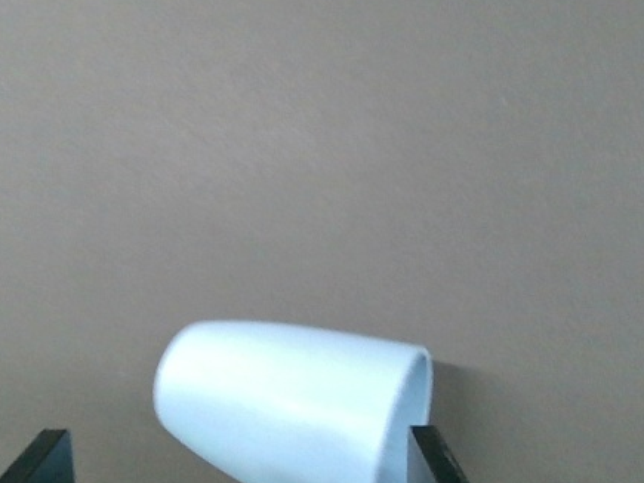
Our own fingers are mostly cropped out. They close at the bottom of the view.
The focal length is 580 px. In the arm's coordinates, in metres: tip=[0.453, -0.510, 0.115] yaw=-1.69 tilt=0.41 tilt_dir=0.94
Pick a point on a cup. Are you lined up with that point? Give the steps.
Cup: pixel (305, 412)
Where the gripper would land: (297, 430)
Offset right in the picture ≈ 0.002 m
Offset up in the picture ≈ 0.006 m
Picture right, in the arm's axes = (cos(yaw), sin(yaw)) = (cos(-1.69), sin(-1.69)) = (-0.119, -0.993)
Picture up, in the arm's axes = (-sin(yaw), cos(yaw)) = (0.993, -0.119)
Move = offset right · picture right + offset up · picture up = 0.002 · (-0.119, -0.993) + 0.006 · (0.993, -0.119) = (0.006, -0.003) m
New position = tip + move = (0.453, -0.510) + (0.006, -0.003) = (0.459, -0.513) m
Distance to move = √(0.006² + (-0.003)²) = 0.007 m
Lined up (within 0.02 m)? 0.007 < 0.02, so yes
